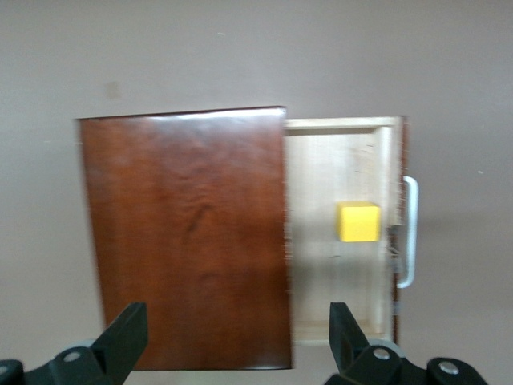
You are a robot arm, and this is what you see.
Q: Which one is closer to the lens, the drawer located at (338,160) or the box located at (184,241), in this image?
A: the box
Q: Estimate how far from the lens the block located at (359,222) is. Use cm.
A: around 42.2 cm
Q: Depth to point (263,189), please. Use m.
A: around 0.377 m
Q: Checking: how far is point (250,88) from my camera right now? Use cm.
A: around 56.4 cm
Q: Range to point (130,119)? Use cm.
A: around 37.6 cm
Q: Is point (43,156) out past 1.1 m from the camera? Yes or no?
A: no
